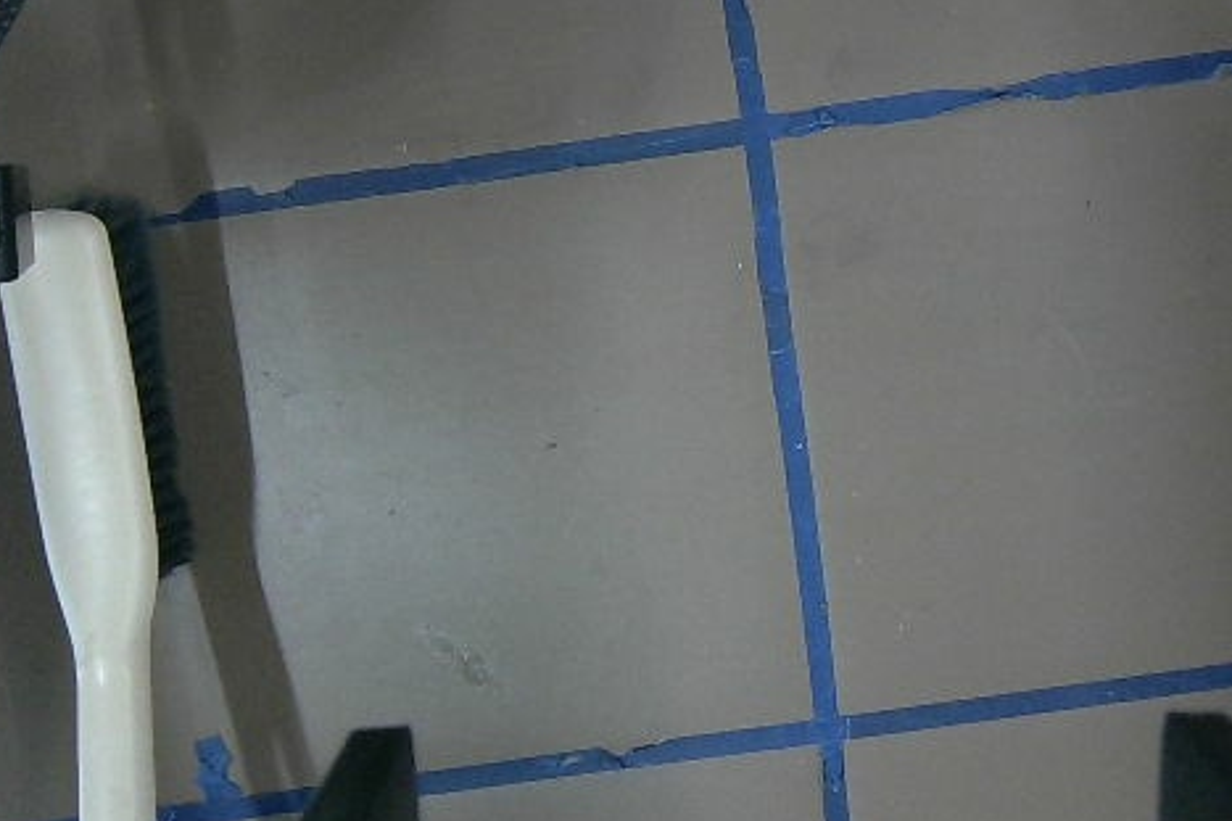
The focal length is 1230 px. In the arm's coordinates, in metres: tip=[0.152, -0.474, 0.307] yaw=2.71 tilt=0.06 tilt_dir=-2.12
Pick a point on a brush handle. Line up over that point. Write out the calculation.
Brush handle: at (69, 357)
Spot straight below the gripper: (717, 412)
Offset right in the picture ~ -0.221 m
Offset up in the picture ~ 0.030 m
Picture right, in the arm's axes = (cos(yaw), sin(yaw)) = (cos(2.71), sin(2.71)) = (-0.908, 0.418)
Picture up, in the arm's axes = (-sin(yaw), cos(yaw)) = (-0.418, -0.908)
Move = offset right * picture right + offset up * picture up = -0.221 * (-0.908, 0.418) + 0.030 * (-0.418, -0.908) = (0.188, -0.120) m
Target = tip + move = (0.152, -0.474) + (0.188, -0.120) = (0.340, -0.594) m
Distance to move = sqrt(0.188**2 + (-0.120)**2) = 0.223 m
Lined up before moving (within 0.02 m)? 0.223 >= 0.02, so no
